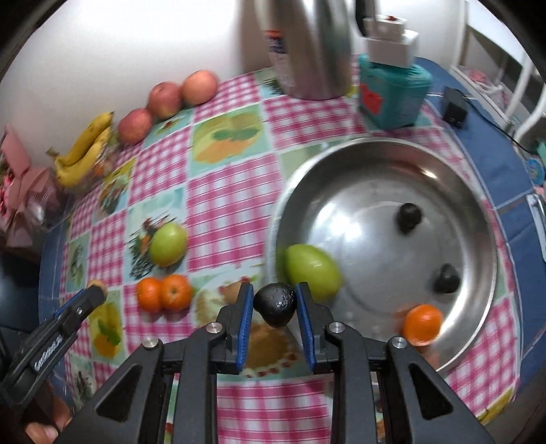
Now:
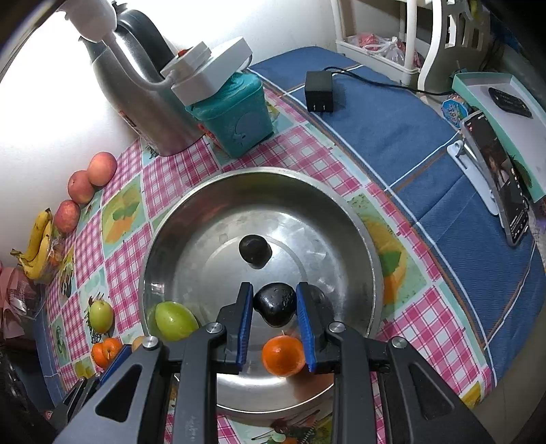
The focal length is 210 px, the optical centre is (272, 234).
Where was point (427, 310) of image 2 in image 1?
[502, 314]
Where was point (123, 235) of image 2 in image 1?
[228, 157]
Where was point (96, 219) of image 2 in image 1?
[182, 134]
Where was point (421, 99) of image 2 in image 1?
[514, 148]
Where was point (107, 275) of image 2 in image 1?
[188, 198]
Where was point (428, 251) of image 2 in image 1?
[510, 268]
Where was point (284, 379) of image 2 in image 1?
hidden
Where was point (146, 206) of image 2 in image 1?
[271, 137]
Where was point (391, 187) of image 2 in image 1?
[496, 209]
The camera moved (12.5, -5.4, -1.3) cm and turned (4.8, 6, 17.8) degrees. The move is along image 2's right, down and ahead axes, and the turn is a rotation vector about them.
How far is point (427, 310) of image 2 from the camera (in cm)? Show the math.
Same point in image 1: (502, 314)
Lens distortion: too large to triangulate
Estimated depth ~ 14.7 cm
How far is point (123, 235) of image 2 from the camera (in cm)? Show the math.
Same point in image 1: (228, 157)
Lens distortion: too large to triangulate
Estimated depth ~ 26.8 cm
